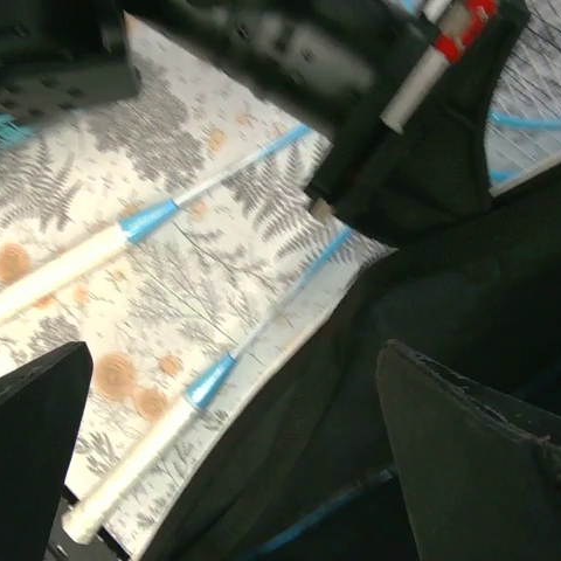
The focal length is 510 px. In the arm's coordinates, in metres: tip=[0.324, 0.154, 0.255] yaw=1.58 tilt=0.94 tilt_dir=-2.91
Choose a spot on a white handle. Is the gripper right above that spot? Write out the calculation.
White handle: at (106, 244)
Going straight down, the gripper lands at: (327, 318)
Gap right in the image ≈ -0.190 m
Gap up in the image ≈ 0.064 m
Image right, in the arm's axes = (cos(yaw), sin(yaw)) = (cos(1.58), sin(1.58)) = (-0.009, 1.000)
Image up, in the arm's axes = (-sin(yaw), cos(yaw)) = (-1.000, -0.009)
Move = gap right × image right + gap up × image up = -0.190 × (-0.009, 1.000) + 0.064 × (-1.000, -0.009) = (-0.062, -0.191) m
New position = tip + move = (0.324, 0.154) + (-0.062, -0.191) = (0.262, -0.037) m
Length of the move = √((-0.062)² + (-0.191)²) = 0.201 m
Lined up (within 0.02 m)? 0.201 ≥ 0.02, so no
